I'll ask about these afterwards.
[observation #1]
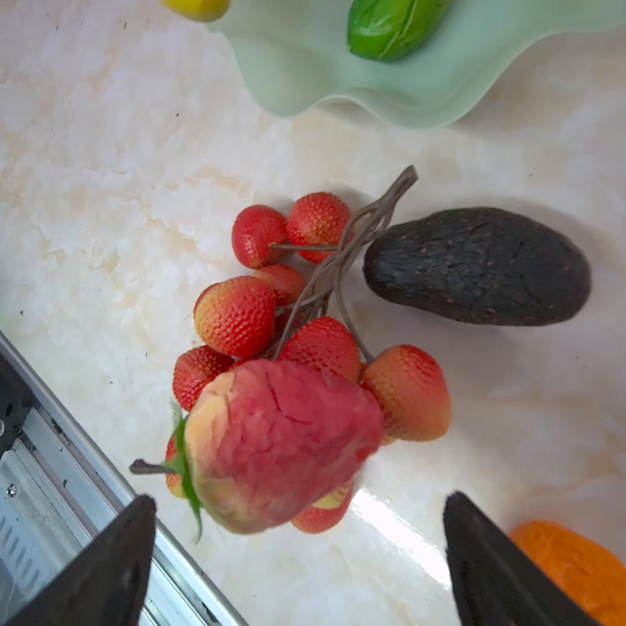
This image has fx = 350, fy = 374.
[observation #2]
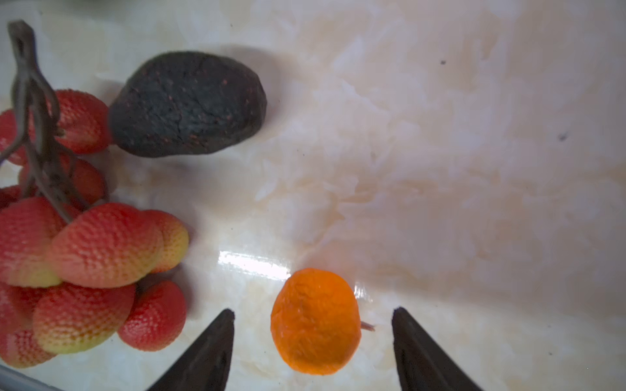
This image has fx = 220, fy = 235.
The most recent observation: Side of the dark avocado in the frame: left.
